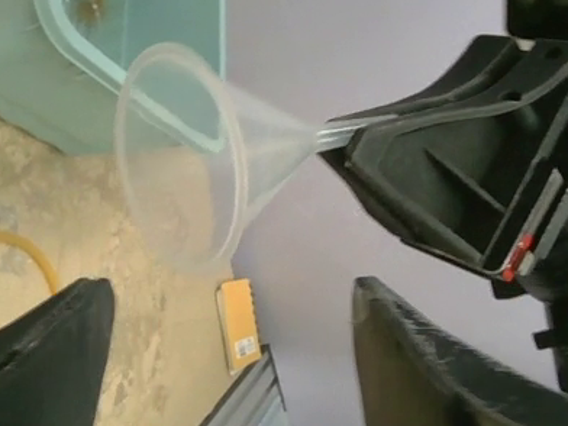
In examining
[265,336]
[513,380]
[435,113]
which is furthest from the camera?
[265,336]

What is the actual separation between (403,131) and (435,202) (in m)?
0.034

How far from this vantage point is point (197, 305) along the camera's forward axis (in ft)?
2.366

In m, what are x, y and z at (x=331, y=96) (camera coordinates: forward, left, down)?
(0.734, -0.055, -0.138)

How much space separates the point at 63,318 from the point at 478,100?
186mm

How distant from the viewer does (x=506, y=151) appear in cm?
25.1

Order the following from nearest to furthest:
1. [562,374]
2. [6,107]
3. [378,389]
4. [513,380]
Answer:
[513,380], [378,389], [562,374], [6,107]

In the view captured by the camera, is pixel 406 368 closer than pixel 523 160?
Yes

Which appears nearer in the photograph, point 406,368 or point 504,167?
point 406,368

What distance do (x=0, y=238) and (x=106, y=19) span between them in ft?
0.829

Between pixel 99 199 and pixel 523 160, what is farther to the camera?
pixel 99 199

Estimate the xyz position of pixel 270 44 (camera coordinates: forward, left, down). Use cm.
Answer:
(74.4, 1.7, -20.4)

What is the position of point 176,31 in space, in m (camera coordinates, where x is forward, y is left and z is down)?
(0.569, 0.101, -0.169)

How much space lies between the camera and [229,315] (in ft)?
2.526

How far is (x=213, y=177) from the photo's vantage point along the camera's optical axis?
0.614 ft

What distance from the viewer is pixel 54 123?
0.476m

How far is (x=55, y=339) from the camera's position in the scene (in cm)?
10.5

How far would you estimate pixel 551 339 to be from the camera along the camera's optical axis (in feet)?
1.142

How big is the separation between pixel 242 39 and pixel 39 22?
428 millimetres

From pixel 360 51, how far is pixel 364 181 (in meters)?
0.528

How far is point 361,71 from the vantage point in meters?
0.715

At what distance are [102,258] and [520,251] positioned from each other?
0.419 meters

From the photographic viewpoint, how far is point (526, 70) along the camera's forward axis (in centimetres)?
25.5
